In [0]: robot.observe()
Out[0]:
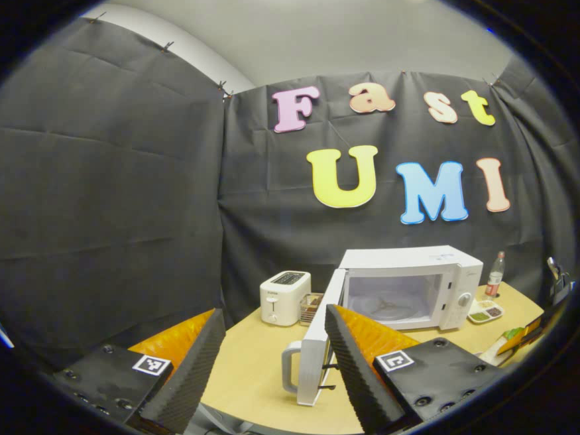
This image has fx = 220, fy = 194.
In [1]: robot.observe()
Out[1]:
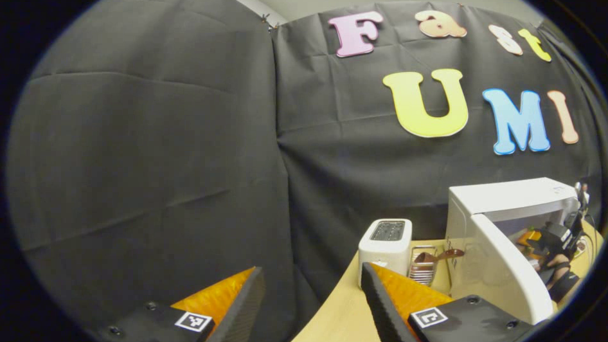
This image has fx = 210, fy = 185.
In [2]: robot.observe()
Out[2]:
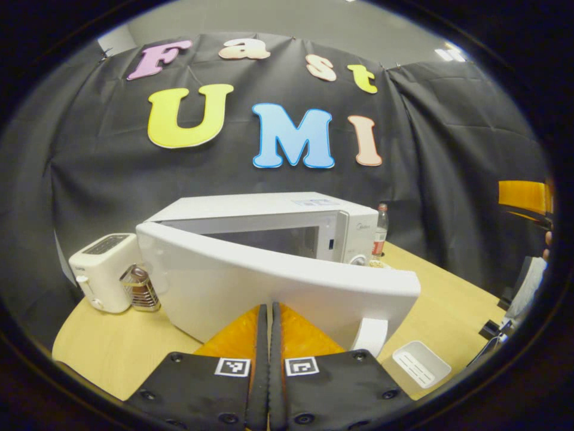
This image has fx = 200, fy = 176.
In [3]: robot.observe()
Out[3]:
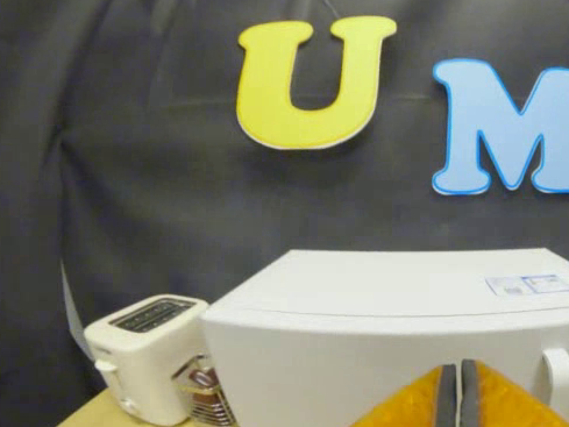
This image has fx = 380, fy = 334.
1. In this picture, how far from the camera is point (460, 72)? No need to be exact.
659 mm
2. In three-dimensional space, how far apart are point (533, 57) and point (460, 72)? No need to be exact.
185 mm
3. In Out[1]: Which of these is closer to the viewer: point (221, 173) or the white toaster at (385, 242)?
The white toaster at (385, 242)
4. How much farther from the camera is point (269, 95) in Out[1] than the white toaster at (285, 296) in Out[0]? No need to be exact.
213 mm
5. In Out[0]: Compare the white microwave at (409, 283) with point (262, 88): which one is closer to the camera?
The white microwave at (409, 283)
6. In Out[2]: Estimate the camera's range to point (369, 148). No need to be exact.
869 mm
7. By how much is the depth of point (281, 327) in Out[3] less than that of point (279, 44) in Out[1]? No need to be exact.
627 mm
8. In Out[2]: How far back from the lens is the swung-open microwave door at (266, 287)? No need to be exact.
145 mm
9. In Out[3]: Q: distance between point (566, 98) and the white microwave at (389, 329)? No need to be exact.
714 mm
